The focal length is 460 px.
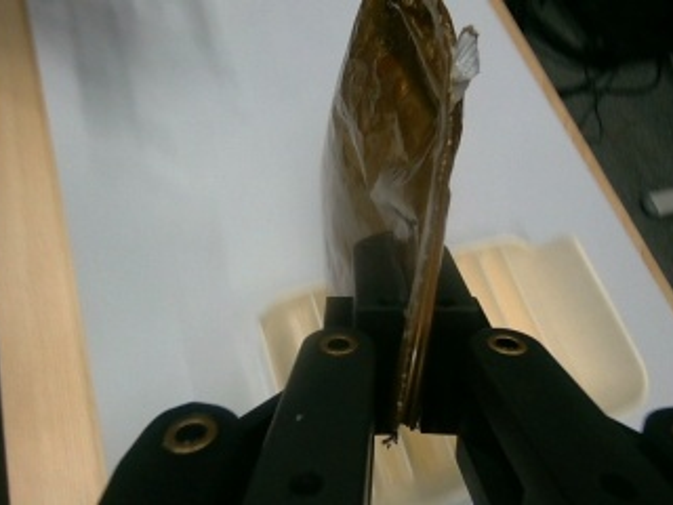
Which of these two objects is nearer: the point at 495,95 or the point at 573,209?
the point at 573,209

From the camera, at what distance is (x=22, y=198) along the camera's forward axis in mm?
362

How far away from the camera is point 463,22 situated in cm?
52.9

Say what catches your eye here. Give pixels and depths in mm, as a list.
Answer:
- packet [394, 158]: 93 mm
- tray [579, 325]: 328 mm

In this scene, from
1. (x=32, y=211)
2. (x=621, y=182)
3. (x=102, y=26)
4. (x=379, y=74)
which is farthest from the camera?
(x=621, y=182)

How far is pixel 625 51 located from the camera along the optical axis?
59.44 inches

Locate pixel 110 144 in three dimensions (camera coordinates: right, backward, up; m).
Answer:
(-0.184, -0.377, 0.088)

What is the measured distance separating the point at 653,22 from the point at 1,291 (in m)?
1.85

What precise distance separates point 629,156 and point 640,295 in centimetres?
125.1

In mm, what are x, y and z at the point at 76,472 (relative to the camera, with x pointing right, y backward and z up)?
(-169, -301, -143)

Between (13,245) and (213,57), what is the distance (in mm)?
234

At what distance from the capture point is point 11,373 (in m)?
0.32

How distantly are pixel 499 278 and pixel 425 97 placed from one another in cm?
27.2

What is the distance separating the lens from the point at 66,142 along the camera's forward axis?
371 mm

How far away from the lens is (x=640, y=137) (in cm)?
148.1

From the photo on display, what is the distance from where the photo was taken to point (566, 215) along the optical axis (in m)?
0.45

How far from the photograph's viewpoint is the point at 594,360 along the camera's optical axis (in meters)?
0.32

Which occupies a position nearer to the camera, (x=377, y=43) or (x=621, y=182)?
(x=377, y=43)
